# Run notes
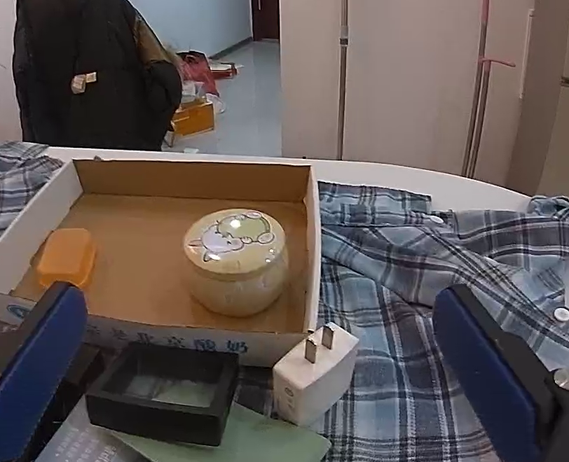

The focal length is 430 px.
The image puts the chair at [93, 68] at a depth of 1291 mm.
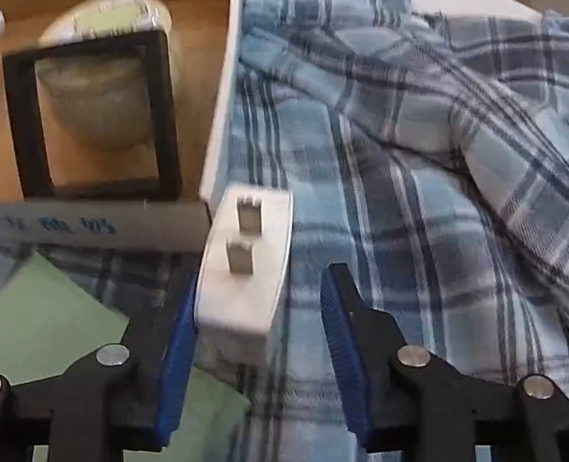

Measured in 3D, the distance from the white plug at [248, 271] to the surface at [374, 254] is 77 mm.
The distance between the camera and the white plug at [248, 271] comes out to 107 mm.
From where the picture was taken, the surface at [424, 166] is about 176 mm away.
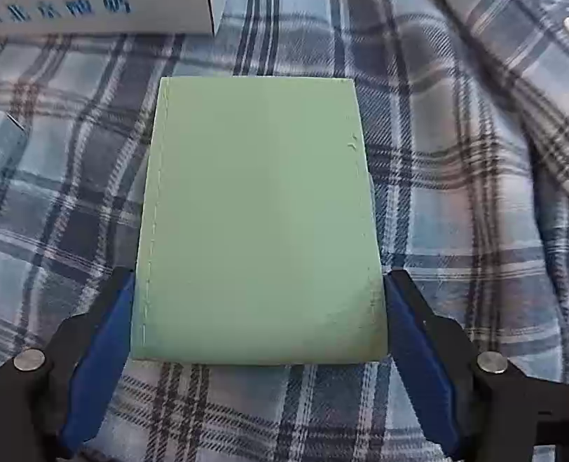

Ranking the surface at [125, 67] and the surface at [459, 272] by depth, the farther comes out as the surface at [125, 67].
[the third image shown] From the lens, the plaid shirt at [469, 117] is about 145 mm away.
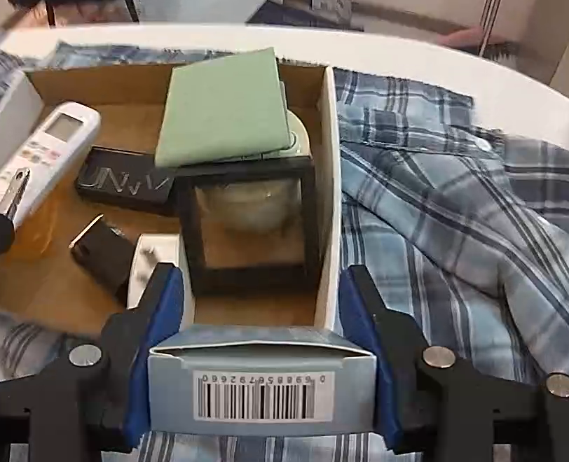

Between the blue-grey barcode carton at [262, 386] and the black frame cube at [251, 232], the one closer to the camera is the blue-grey barcode carton.
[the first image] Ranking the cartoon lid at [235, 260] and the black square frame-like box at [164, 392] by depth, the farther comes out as the cartoon lid.
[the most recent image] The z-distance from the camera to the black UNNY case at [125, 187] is 252 mm.
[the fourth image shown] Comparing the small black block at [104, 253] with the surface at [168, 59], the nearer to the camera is the small black block at [104, 253].
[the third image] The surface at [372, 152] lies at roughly 162 mm from the camera.
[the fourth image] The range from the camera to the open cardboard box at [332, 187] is 225 mm.
